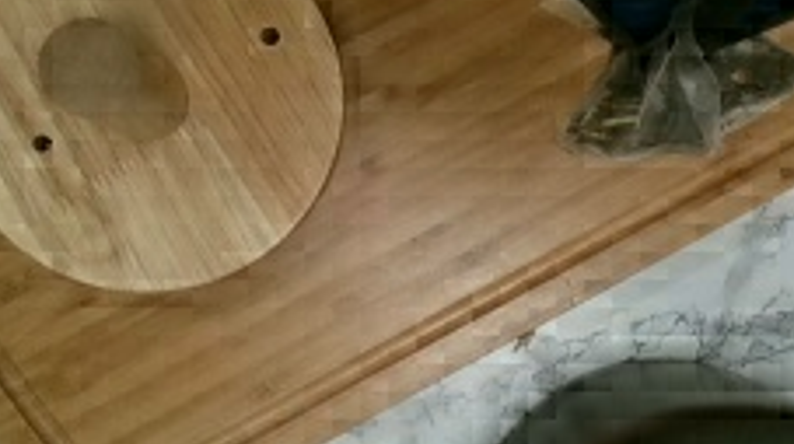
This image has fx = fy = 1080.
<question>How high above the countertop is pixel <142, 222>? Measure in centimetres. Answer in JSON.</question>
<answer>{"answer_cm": 4.4}</answer>
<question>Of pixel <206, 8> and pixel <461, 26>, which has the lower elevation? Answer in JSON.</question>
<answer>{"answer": "pixel <461, 26>"}</answer>
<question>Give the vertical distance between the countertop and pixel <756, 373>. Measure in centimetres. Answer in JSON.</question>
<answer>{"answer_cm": 0.0}</answer>
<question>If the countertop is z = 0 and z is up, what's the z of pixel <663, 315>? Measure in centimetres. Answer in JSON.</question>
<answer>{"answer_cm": 0.0}</answer>
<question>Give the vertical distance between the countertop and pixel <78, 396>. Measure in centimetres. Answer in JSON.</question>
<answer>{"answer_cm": 1.9}</answer>
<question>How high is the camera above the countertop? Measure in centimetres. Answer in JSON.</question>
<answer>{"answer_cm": 44.2}</answer>
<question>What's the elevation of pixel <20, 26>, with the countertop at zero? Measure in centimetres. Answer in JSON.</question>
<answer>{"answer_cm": 4.2}</answer>
